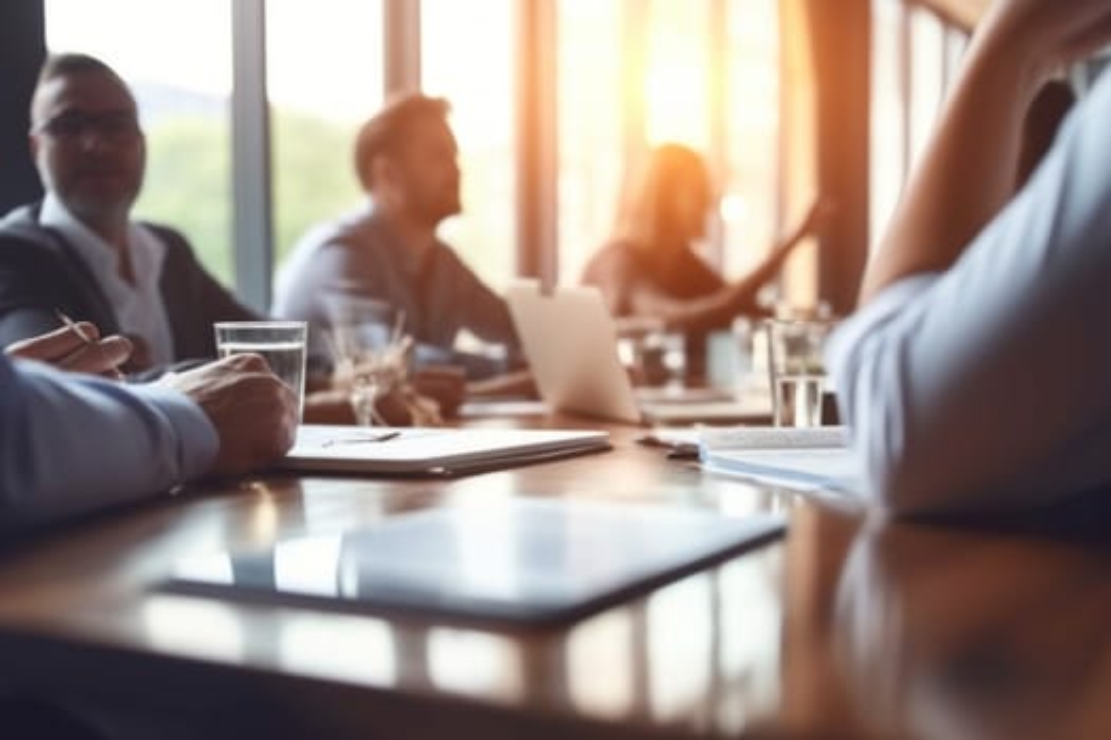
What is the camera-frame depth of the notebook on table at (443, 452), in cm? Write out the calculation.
Edges: (295, 444), (606, 448)
Real span across the view ≈ 31.0 cm
Span in the image = √((606 − 295)² + (448 − 444)²) = 311 px
Focal length ≈ 1380 px
Distance from the camera = focal length × real span ÷ span in the image = 1380 × 31.0 ÷ 311 = 137.6 cm
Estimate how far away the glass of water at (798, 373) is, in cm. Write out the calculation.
Edges: (799, 319), (795, 427)
Real span across the view ≈ 13.9 cm
Span in the image = √((799 − 795)² + (427 − 319)²) = 108 px
Distance from the camera = focal length × real span ÷ span in the image = 1380 × 13.9 ÷ 108 = 177.6 cm
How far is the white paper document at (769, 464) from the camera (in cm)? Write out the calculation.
Edges: (699, 459), (857, 459)
Real span across the view ≈ 14.7 cm
Span in the image = 857 − 699 = 158 px
Distance from the camera = focal length × real span ÷ span in the image = 1380 × 14.7 ÷ 158 = 128.4 cm
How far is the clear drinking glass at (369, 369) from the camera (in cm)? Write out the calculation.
Edges: (367, 298), (367, 426)
Real span across the view ≈ 19.0 cm
Span in the image = 426 − 298 = 128 px
Distance from the camera = focal length × real span ÷ span in the image = 1380 × 19.0 ÷ 128 = 204.8 cm
